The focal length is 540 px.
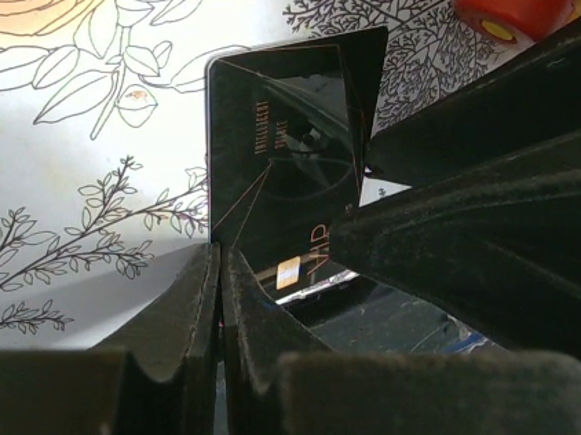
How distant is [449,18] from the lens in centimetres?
15.7

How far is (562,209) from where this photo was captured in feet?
0.342

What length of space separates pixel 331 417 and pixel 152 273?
115mm

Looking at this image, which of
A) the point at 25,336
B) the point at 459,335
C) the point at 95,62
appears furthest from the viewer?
the point at 459,335

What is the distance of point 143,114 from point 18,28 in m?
0.032

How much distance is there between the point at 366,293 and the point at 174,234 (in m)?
0.103

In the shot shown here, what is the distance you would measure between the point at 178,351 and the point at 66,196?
55 millimetres

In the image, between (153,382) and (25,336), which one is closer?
(153,382)

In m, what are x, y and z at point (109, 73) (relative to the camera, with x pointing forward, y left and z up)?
(0.105, 0.037, 0.029)

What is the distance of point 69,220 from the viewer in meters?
0.118

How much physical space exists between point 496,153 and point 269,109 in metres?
0.062

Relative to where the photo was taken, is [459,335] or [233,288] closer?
[233,288]

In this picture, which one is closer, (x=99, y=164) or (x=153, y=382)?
(x=153, y=382)

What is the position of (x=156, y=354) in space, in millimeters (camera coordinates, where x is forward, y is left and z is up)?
(75, 19, -19)

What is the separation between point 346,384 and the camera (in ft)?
0.111

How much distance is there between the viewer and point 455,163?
0.156 meters

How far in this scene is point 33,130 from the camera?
0.102 meters

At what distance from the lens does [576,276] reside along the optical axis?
0.110m

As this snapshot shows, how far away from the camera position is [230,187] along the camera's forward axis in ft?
0.463

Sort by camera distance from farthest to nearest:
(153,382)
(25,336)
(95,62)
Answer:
(25,336) > (95,62) > (153,382)

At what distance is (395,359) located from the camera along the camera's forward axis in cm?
3.5

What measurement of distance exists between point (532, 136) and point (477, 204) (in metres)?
0.045

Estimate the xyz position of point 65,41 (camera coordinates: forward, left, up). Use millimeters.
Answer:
(97, 43, 33)
